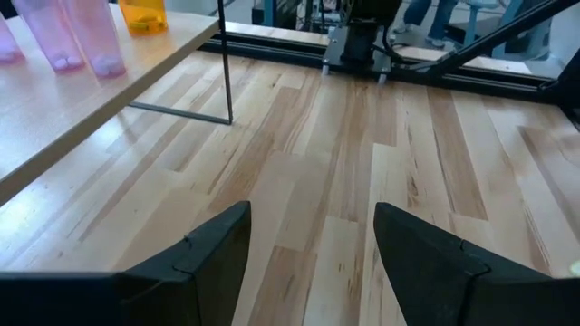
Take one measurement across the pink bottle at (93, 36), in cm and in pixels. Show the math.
True size ≈ 2.9 cm
Endpoints: (78, 41), (115, 30)
Size in pixels = √((115 − 78)² + (41 − 30)²) = 39 px
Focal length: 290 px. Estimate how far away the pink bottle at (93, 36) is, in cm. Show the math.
Depth = focal length × true size / size in pixels = 290 × 2.9 / 39 = 21.6 cm
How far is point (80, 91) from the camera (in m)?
0.210
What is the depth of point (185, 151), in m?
0.386
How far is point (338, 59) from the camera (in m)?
0.560
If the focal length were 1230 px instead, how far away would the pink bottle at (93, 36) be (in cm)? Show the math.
Depth = focal length × true size / size in pixels = 1230 × 2.9 / 39 = 91.5 cm
